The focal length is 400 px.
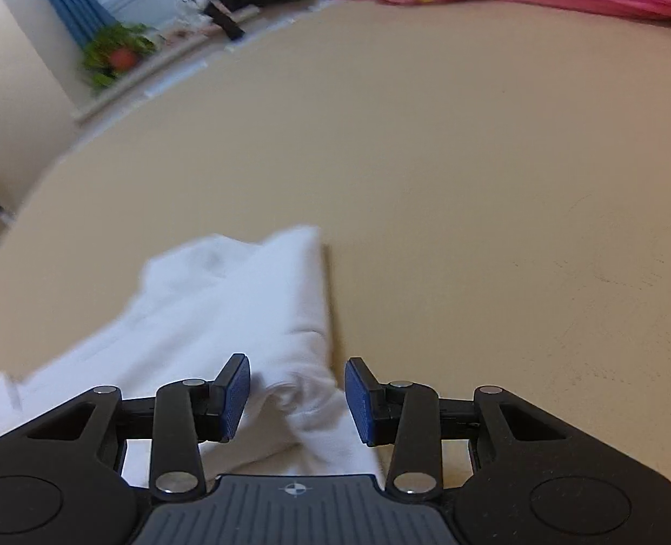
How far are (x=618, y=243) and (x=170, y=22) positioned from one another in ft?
7.698

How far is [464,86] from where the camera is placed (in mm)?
412

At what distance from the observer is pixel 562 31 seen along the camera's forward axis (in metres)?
0.455

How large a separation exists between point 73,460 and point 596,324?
224mm

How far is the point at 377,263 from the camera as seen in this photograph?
273mm

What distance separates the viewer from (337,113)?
471 millimetres

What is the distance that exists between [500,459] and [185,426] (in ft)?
0.201

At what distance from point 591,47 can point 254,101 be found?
1.739ft

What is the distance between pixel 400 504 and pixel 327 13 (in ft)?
4.096

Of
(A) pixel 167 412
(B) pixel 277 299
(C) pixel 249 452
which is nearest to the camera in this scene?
(A) pixel 167 412

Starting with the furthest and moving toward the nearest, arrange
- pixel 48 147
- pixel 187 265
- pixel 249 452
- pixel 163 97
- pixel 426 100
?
pixel 48 147 > pixel 163 97 > pixel 426 100 > pixel 187 265 > pixel 249 452

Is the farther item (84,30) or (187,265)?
(84,30)

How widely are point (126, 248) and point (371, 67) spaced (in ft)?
1.404

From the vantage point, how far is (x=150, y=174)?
58.3cm

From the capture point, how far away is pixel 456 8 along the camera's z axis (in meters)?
0.663

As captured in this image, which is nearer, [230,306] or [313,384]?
[313,384]

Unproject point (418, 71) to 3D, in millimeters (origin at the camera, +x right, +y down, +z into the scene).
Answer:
(114, -265, 484)

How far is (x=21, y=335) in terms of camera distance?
1.351ft

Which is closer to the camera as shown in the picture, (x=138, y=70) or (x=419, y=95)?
(x=419, y=95)

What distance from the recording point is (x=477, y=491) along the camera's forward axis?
5.6 centimetres

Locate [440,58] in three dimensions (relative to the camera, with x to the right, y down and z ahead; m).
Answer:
(0.150, -0.292, 0.491)

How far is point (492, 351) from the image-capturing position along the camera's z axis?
7.80 inches

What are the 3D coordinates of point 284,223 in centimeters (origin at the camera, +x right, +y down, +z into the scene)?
(-4.4, -4.2, 34.5)
